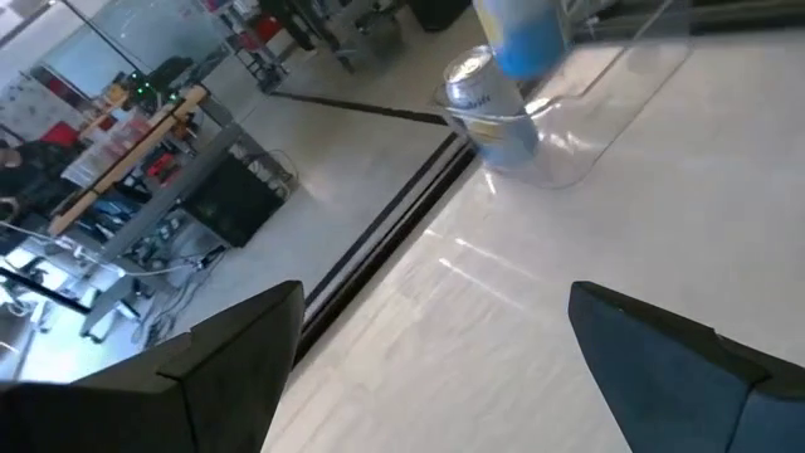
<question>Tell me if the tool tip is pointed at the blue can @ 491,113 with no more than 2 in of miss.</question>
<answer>Nope</answer>
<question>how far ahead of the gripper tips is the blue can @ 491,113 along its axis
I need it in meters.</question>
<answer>About 0.330 m.</answer>
